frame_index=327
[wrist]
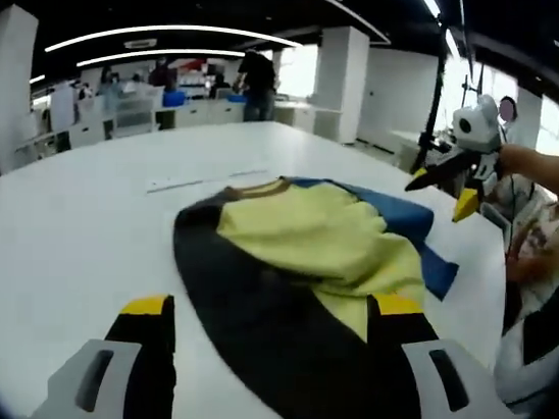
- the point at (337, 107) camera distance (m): 3.91
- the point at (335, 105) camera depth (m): 3.95
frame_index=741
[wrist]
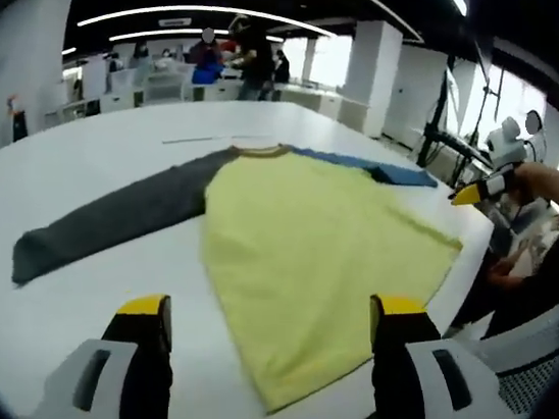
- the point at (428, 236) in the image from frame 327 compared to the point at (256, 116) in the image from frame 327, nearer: point at (428, 236) in the image from frame 327
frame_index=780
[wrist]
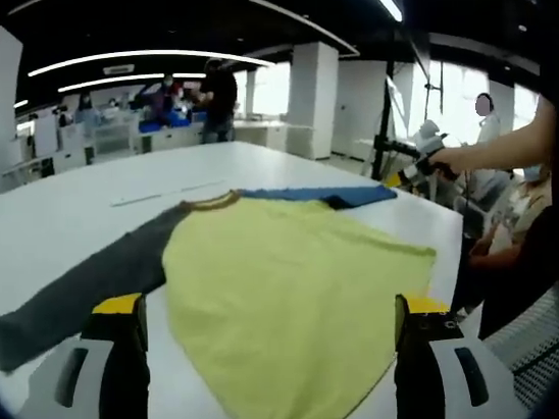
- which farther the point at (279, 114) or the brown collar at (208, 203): point at (279, 114)
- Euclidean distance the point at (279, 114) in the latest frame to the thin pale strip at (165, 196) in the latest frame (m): 4.95
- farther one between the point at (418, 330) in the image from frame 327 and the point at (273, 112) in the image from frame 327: point at (273, 112) in the image from frame 327
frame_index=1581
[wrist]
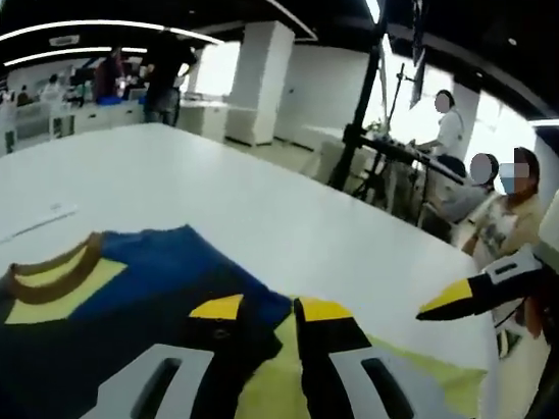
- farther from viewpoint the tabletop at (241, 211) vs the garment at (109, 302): tabletop
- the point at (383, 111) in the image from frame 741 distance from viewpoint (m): 3.93
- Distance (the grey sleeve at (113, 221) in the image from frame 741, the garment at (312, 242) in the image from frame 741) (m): 0.25
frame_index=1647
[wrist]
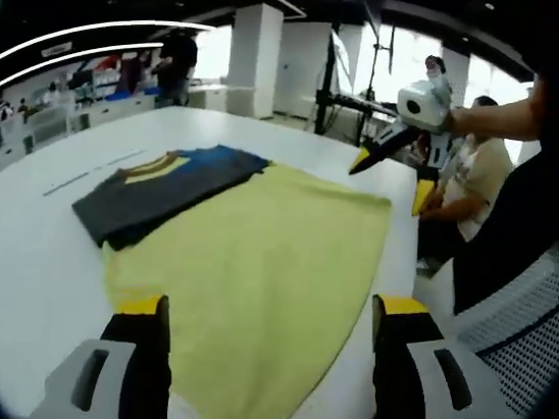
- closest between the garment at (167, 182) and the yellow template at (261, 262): yellow template
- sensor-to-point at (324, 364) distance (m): 0.13
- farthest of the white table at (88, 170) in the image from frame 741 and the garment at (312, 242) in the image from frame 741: white table
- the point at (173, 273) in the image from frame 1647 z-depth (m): 0.18
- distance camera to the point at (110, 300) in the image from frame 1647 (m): 0.13
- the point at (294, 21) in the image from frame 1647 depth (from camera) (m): 3.72
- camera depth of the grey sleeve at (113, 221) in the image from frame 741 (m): 0.22
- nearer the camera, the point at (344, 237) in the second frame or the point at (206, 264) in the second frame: point at (206, 264) in the second frame
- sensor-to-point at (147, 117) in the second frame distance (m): 0.63
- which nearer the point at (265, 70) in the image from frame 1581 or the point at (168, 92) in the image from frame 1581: point at (168, 92) in the image from frame 1581
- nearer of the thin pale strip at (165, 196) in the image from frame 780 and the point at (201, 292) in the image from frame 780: point at (201, 292) in the image from frame 780
